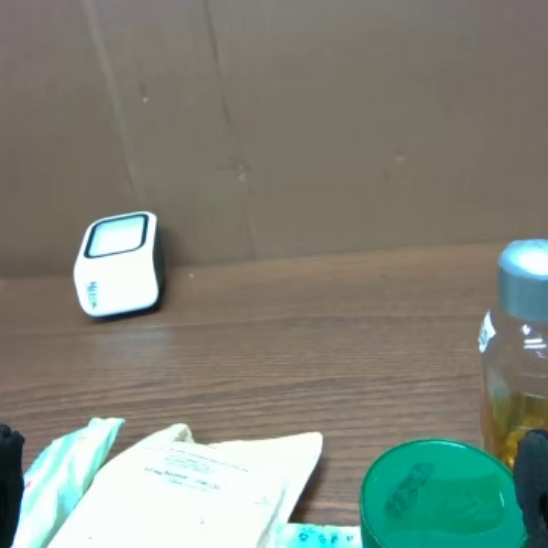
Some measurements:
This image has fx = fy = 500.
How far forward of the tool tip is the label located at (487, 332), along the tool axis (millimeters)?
119 mm.

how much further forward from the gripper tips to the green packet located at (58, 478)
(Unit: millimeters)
147 mm.

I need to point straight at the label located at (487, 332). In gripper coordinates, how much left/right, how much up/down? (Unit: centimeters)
9 cm to the right, 5 cm down.

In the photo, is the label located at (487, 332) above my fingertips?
Yes.

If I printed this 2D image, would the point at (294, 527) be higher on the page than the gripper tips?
No.

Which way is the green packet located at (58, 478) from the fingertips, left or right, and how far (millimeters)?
136 mm to the left.

